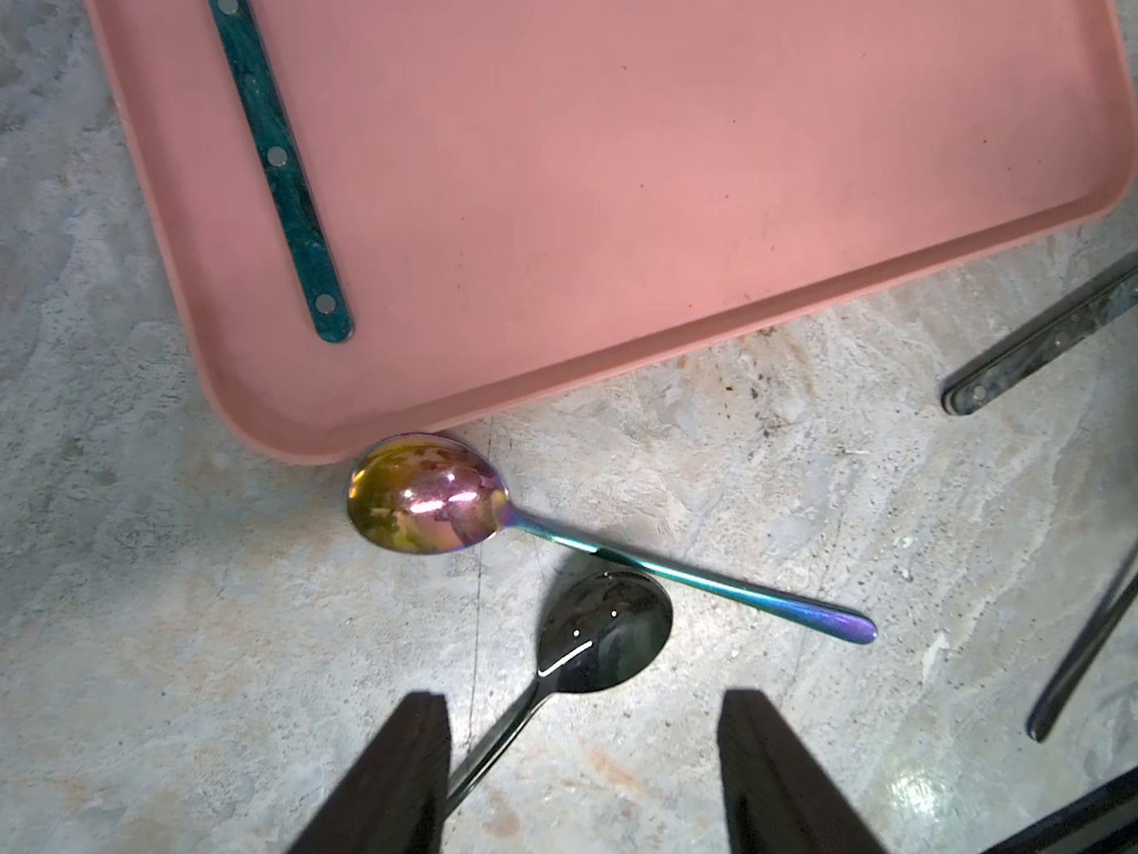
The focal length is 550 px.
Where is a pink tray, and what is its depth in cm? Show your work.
Pixel: (645, 130)
Opposite edges: (143, 185), (1128, 185)
Span in the image = 1128 - 143 = 985 px
Physical span ≈ 38.9 cm
Depth = focal length · physical span / span in the image = 550 · 38.9 / 985 = 21.7 cm
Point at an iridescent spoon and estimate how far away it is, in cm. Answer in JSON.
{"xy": [427, 494], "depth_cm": 17.4}
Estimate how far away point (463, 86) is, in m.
0.20
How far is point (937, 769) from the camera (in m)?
0.23
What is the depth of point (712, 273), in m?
0.21
